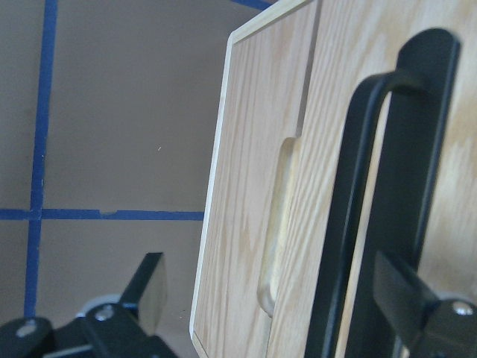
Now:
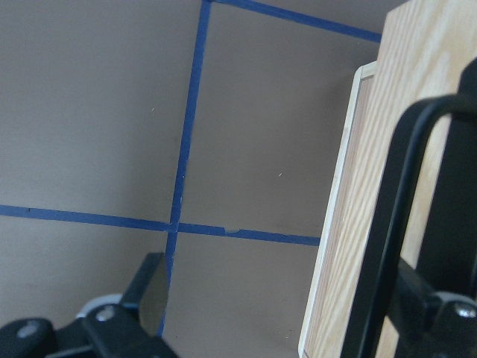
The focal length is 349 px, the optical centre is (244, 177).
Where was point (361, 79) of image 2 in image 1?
[233, 45]
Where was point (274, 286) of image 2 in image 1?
hidden
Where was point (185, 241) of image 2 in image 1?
[53, 229]
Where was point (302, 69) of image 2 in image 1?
[172, 34]
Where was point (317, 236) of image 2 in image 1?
[202, 210]
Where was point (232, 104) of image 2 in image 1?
[95, 72]
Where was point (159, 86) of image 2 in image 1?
out of view
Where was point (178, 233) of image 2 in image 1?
[42, 221]
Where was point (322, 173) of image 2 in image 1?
[203, 145]
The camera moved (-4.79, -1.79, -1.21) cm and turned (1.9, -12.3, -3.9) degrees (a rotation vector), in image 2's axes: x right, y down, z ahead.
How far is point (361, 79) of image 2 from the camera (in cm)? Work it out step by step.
Match in image 1: (233, 45)
Lens distortion: small
Without the rotation = (233, 45) rotated by (-1.9, 12.3, 3.9) degrees = (317, 58)
Disparity in x = 317 - 361 = -44 px
Pixels from centre = 317 - 244 = 73 px
Depth = (focal length * move right - pixels from centre * move ahead) / disparity = (349 * (-4.79) - 73 * (-1.21)) / (-44) = (-1671.71 - (-88.33)) / (-44) = -1583.38 / (-44) = 36.0 cm
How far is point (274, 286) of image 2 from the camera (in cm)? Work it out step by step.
Match in image 1: hidden, so can't triangulate
Depth by eye ~ 39.5 cm
